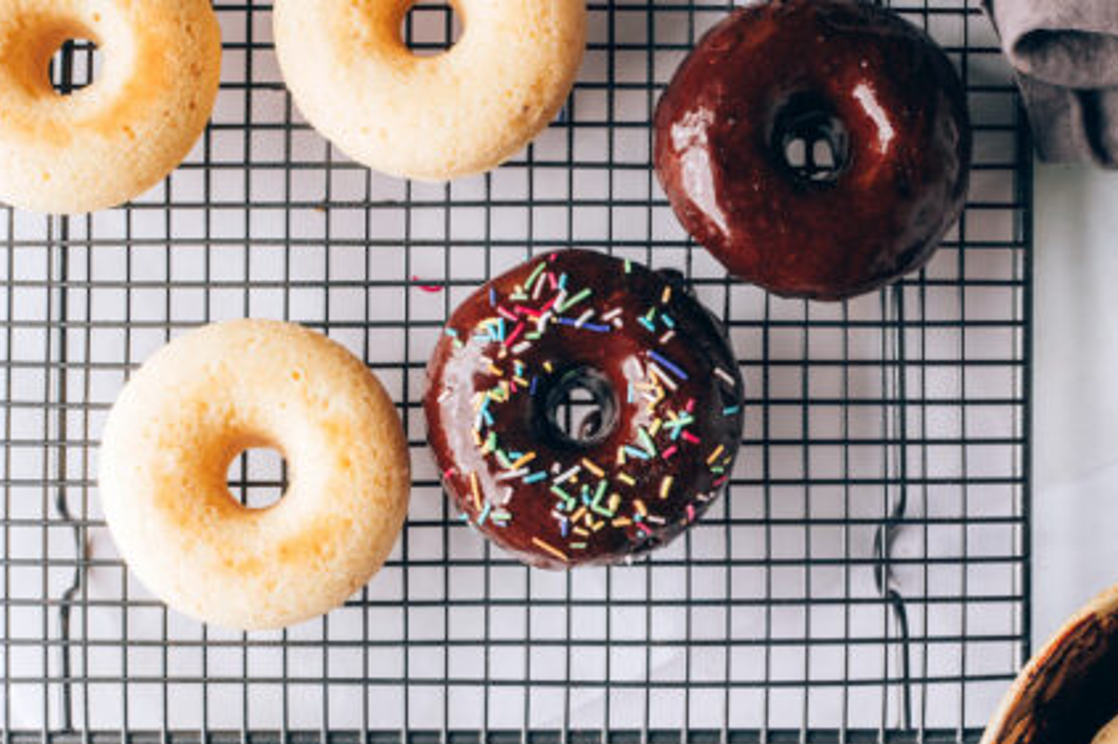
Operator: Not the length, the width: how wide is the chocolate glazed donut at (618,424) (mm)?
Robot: roughly 80 mm
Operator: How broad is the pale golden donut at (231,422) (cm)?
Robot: roughly 8.0 cm
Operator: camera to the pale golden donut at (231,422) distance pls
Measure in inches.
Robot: roughly 20.8 in
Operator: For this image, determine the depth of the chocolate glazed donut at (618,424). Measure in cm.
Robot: roughly 52.3 cm
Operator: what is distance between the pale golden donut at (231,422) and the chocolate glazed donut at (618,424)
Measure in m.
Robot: roughly 0.100 m
